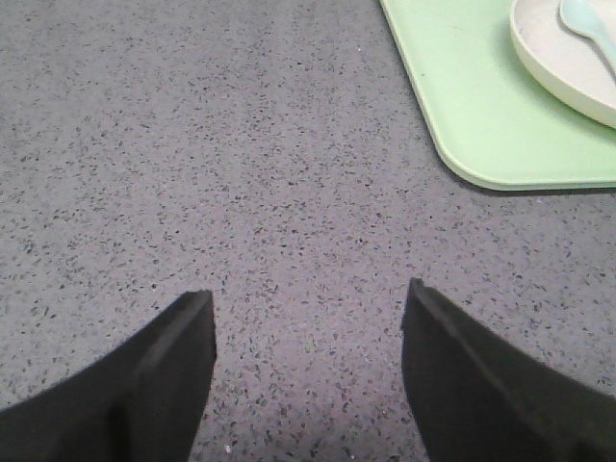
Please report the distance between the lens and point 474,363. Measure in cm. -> Roughly 8.2 cm from the viewpoint.
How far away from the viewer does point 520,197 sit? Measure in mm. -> Close to 277 mm.
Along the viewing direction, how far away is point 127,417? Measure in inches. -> 2.8 in from the camera.
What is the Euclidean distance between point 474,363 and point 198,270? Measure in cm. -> Best guess: 16.9 cm.
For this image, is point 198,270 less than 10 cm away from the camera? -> No.
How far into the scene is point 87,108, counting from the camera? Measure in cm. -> Depth: 29.8 cm.
